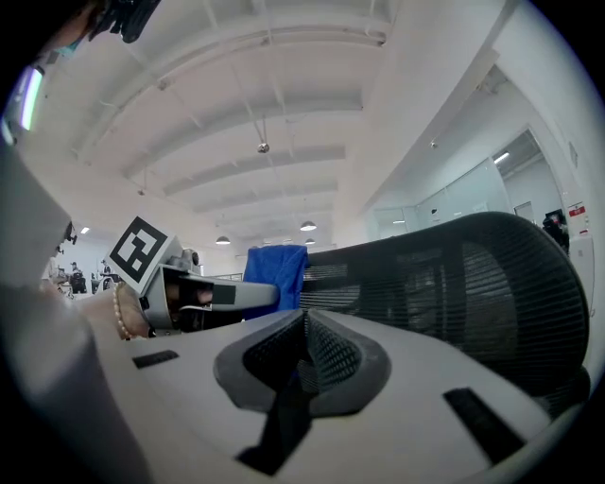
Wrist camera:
The point at x=291, y=185 and the point at x=314, y=142 differ in depth, and the closer of them is the point at x=314, y=142.
The actual distance between the point at x=380, y=318 and the point at x=226, y=180 is close to 454 cm.
Going straight from the point at x=314, y=142 to the point at x=375, y=262 covers 351 cm.
The front-to-back separation from the point at x=420, y=146 back to the point at x=226, y=180 is 245 cm.
